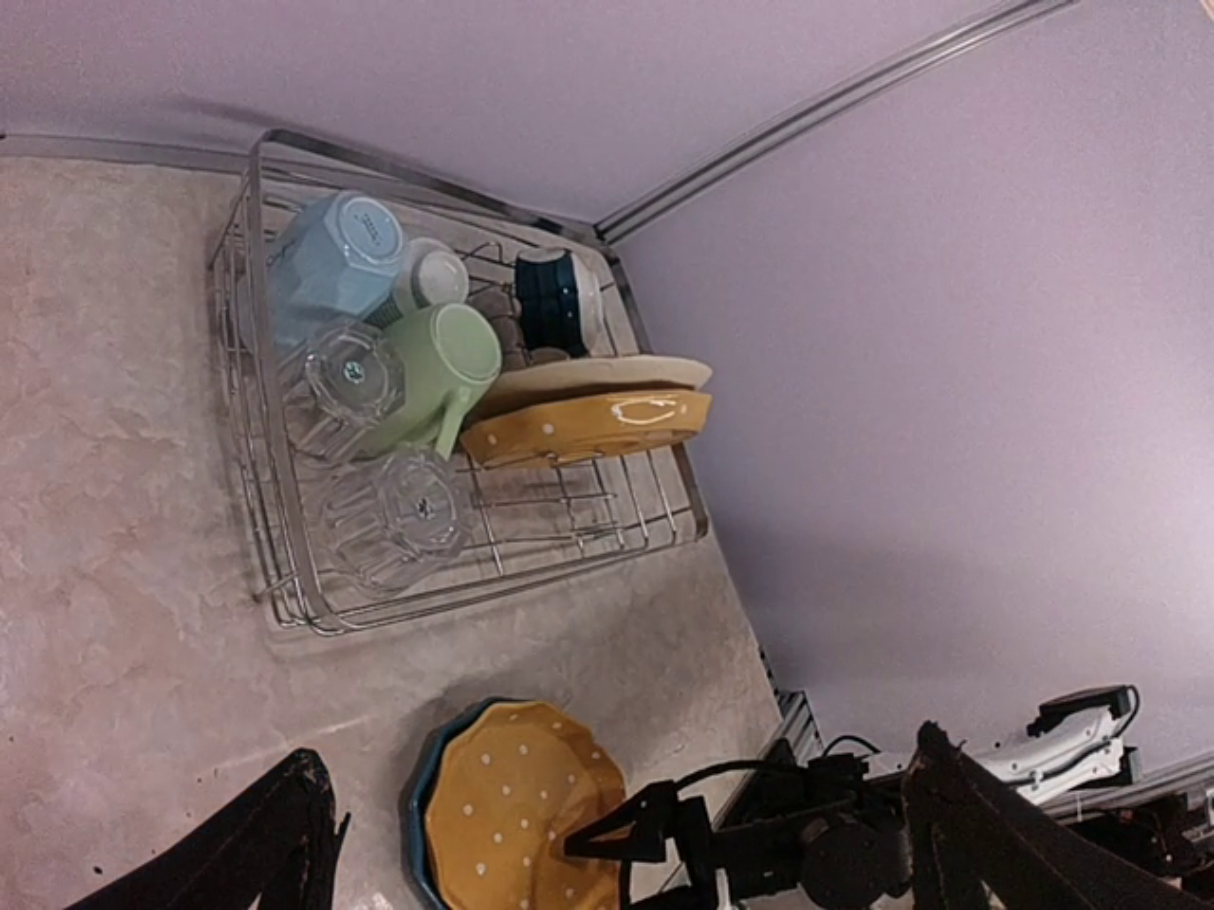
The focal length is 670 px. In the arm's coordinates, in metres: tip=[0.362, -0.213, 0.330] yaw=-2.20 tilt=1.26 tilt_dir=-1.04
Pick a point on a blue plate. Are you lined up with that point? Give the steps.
Blue plate: at (431, 757)
Going straight down, the gripper lands at: (141, 782)
Error right in the picture ≈ 0.177 m
Error up in the picture ≈ 0.053 m
Picture right, in the arm's axes = (cos(yaw), sin(yaw)) = (cos(-2.20), sin(-2.20)) = (-0.589, -0.808)
Picture up, in the arm's axes = (-sin(yaw), cos(yaw)) = (0.808, -0.589)
Move = error right * picture right + error up * picture up = 0.177 * (-0.589, -0.808) + 0.053 * (0.808, -0.589) = (-0.061, -0.174) m
Target = tip + move = (0.362, -0.213) + (-0.061, -0.174) = (0.301, -0.387) m
Distance to move = sqrt((-0.061)^2 + (-0.174)^2) = 0.184 m
Lined up (within 0.02 m)? 0.184 >= 0.02, so no
